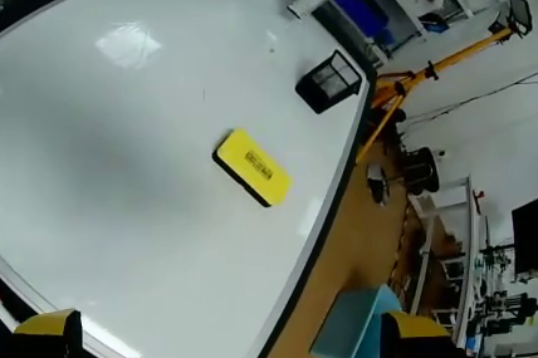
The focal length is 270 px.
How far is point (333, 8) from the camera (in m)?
1.472
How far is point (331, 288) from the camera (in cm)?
148.0
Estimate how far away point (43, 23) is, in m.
0.252
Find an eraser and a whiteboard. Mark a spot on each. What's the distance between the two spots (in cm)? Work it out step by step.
Eraser: pixel (253, 166), depth ≈ 34.3 cm
Whiteboard: pixel (113, 146), depth ≈ 28.3 cm
Offset across the image ≈ 16.7 cm
Depth offset = 34.3 − 28.3 = 6.0 cm
Total distance = √(offset across the image² + depth offset²) = √(16.7² + 6.0²) = 17.7 cm
